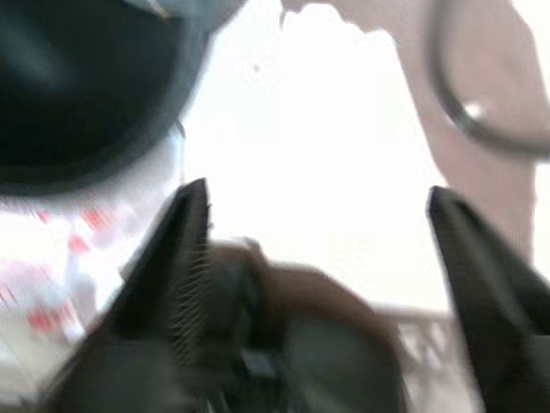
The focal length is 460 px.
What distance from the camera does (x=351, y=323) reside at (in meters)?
0.689

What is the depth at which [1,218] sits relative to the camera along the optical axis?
0.539 m

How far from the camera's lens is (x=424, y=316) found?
0.665 m

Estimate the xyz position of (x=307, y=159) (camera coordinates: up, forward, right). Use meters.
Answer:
(0.054, 0.535, 0.037)

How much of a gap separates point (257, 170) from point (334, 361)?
24.1 centimetres

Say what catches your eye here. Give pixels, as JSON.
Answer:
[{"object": "bin", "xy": [2, 62]}, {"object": "hoop", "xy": [497, 135]}]

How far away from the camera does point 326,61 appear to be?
46.1cm

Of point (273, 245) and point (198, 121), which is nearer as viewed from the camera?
point (198, 121)

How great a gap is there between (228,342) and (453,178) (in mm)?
310

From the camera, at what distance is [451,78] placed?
1.473 feet

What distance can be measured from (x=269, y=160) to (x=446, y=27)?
23.3cm

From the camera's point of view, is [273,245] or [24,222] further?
[273,245]

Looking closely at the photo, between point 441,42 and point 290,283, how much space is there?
1.245 ft

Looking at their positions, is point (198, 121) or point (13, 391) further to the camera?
point (13, 391)

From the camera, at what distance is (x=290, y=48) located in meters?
0.460

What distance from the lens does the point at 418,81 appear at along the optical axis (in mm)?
456

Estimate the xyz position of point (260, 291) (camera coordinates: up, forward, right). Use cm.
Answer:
(-11.3, 61.3, -2.0)

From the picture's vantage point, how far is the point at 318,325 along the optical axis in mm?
601
